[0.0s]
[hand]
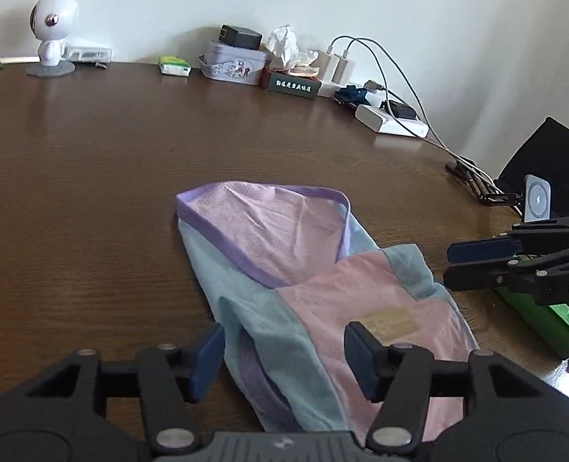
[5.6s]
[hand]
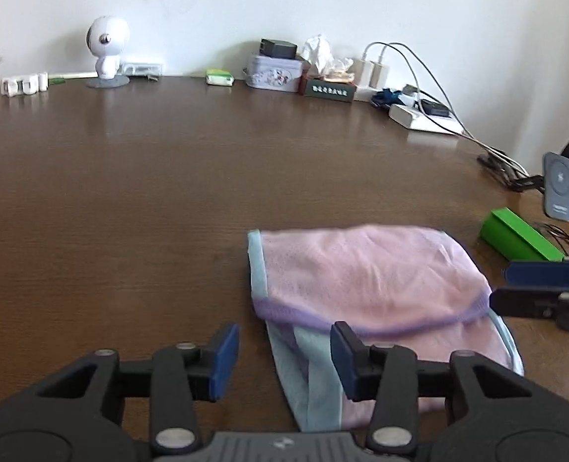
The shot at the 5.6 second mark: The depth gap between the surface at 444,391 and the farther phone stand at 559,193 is 31 cm.
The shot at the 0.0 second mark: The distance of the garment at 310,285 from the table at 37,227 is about 21 cm.
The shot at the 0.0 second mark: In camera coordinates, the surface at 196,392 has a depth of 10 cm.
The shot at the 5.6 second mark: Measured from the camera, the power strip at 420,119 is 64 cm away.
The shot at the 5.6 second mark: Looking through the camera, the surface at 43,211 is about 28 cm away.
